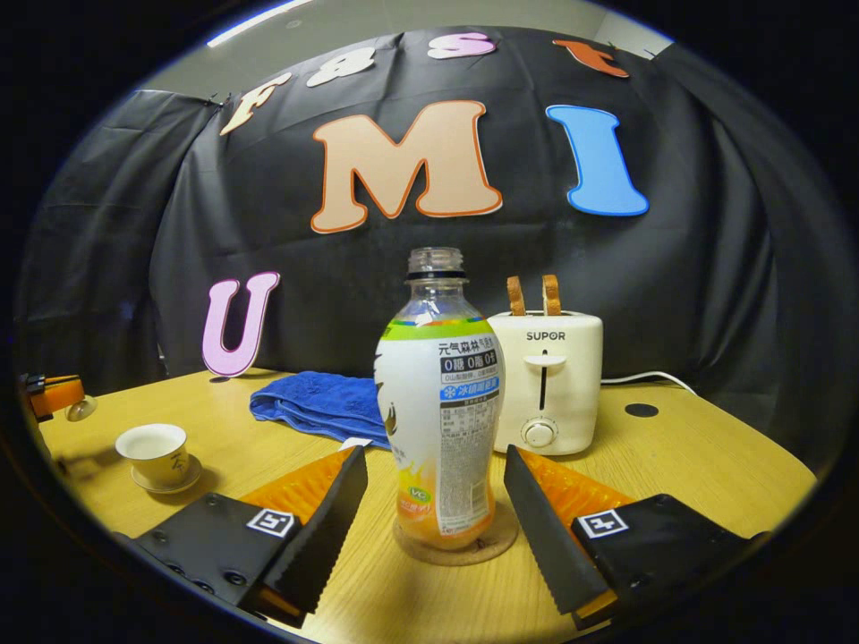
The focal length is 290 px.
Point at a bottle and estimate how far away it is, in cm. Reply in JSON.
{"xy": [436, 354], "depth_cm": 11.6}
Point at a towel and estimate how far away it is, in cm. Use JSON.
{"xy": [324, 403], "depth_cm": 40.7}
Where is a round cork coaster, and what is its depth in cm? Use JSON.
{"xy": [491, 544], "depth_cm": 15.3}
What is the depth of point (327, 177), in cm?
49.4
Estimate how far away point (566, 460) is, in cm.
27.5
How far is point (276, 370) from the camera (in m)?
0.716
